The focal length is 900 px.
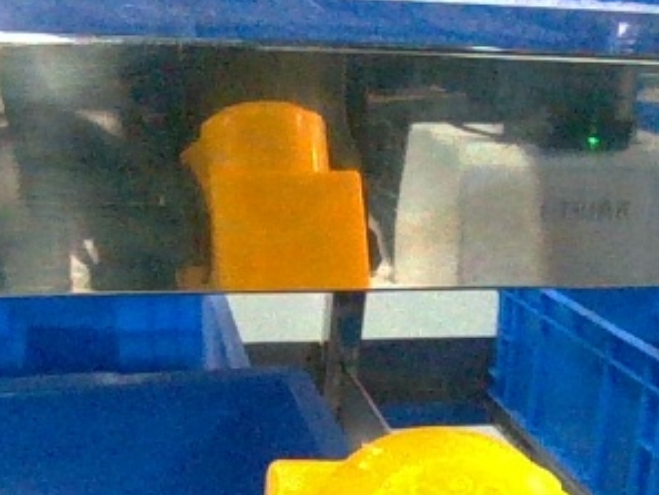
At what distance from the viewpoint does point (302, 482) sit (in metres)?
0.087

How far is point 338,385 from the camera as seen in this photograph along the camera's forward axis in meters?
1.023

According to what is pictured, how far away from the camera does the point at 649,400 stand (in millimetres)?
725

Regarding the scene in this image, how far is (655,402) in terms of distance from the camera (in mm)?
717

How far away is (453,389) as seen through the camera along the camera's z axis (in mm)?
1112
